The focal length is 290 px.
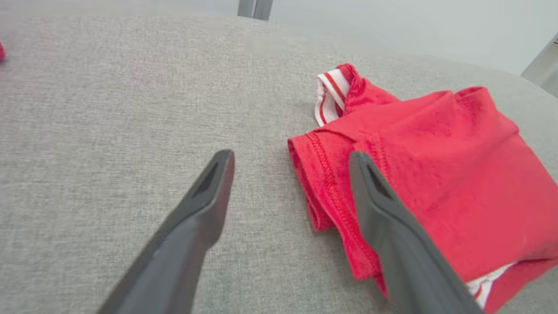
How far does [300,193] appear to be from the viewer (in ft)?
0.636

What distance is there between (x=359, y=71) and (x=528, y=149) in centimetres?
17.9

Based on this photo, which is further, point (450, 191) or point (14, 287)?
point (450, 191)

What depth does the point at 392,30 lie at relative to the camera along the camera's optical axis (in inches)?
30.75

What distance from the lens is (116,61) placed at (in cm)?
23.5

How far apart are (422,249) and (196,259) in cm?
5.6

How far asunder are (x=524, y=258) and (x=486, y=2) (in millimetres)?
892

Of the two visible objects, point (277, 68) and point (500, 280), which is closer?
point (500, 280)

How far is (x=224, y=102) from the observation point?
0.762 ft

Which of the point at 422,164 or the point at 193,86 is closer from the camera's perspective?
the point at 422,164

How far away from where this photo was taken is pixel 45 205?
0.148 metres

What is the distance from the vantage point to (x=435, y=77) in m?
0.394

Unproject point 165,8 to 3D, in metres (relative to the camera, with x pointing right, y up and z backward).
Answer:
(-0.133, 0.174, -0.331)

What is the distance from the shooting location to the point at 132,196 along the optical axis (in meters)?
0.163

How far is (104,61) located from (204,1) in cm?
48.8

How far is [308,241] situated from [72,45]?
0.245 m

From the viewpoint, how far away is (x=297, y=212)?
0.184m

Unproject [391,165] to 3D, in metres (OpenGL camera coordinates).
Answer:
(0.065, -0.005, -0.167)

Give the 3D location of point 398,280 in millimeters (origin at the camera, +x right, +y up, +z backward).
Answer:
(29, -30, -71)

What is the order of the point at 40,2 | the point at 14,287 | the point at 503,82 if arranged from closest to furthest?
the point at 14,287 < the point at 40,2 < the point at 503,82

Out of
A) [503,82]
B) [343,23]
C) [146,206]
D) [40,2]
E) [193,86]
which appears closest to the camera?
[146,206]

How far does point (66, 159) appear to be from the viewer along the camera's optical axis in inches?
6.56

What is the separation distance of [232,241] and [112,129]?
0.353 ft
